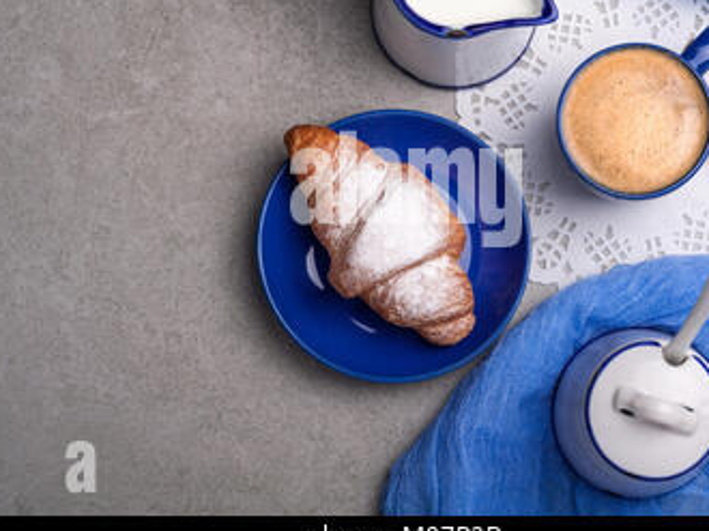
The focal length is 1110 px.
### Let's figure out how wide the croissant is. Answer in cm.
7.2 cm

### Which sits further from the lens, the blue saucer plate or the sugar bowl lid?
The blue saucer plate

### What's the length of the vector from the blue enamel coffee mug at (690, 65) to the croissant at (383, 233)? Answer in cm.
18.5 cm

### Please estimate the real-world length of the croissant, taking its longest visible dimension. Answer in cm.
14.1 cm

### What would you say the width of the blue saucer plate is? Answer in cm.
14.8 cm

